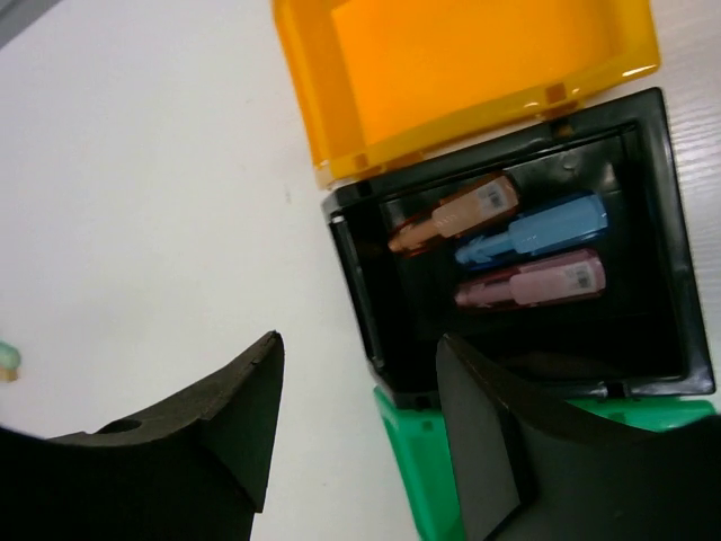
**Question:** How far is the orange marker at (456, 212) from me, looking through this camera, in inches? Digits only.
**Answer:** 10.1

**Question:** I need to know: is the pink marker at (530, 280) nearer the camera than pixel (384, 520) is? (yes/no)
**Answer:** Yes

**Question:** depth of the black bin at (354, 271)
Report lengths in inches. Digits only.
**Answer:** 10.5

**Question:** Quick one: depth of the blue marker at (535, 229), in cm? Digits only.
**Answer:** 24.2

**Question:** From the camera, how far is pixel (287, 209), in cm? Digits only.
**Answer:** 32.9

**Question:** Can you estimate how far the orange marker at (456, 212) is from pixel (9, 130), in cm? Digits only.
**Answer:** 48.5

